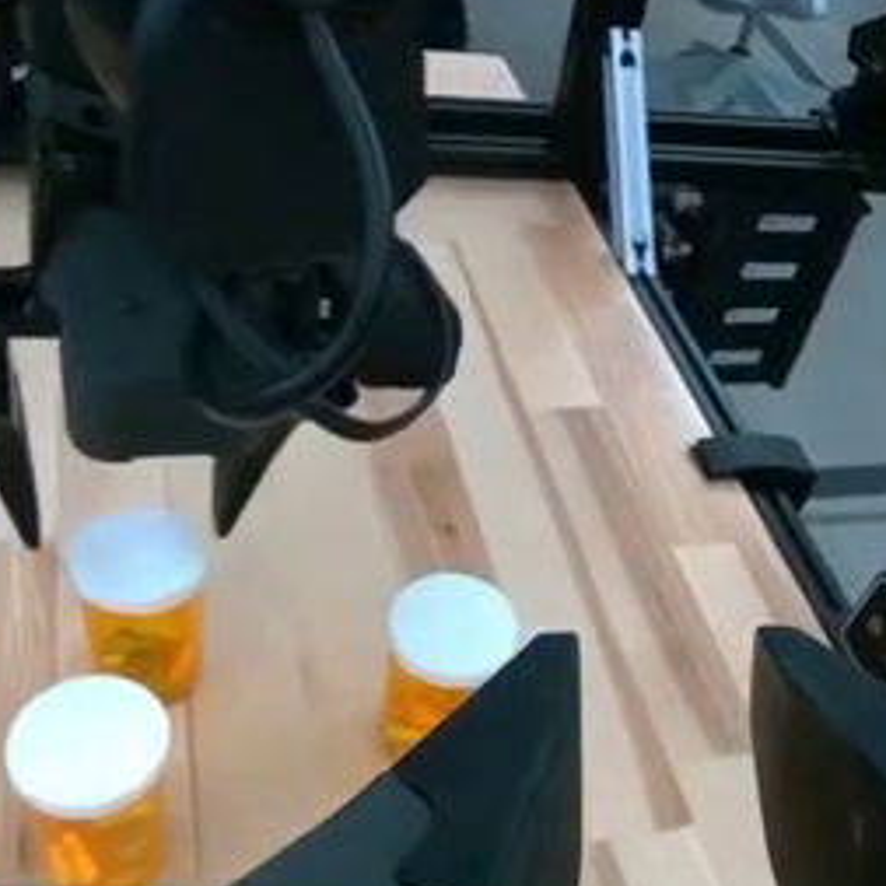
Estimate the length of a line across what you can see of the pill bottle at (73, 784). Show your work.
Actual span ≈ 3.9 cm
Opposite edges: (12, 784), (159, 784)
Span in the image = 159 - 12 = 147 px
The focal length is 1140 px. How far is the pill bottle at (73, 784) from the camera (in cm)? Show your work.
Distance from the camera = focal length × actual span / span in the image = 1140 × 3.9 / 147 = 30.2 cm
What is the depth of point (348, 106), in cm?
21.7
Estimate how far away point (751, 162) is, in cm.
80.2
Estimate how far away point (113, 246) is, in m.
0.27
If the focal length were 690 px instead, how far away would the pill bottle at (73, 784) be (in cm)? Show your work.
Distance from the camera = focal length × actual span / span in the image = 690 × 3.9 / 147 = 18.3 cm
